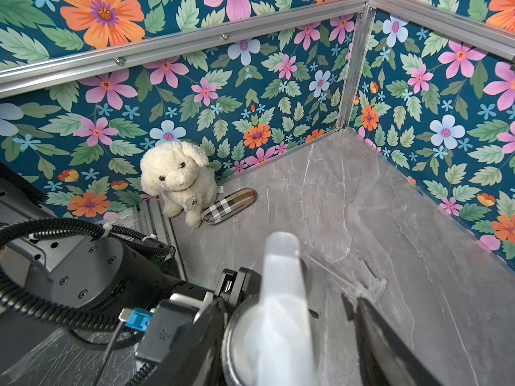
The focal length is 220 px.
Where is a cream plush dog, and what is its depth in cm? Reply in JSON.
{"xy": [177, 176], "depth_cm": 51.0}
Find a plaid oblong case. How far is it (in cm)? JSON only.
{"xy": [239, 200], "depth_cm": 64.4}
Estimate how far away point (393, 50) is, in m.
0.610
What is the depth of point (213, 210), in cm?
61.8
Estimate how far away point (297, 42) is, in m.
0.594
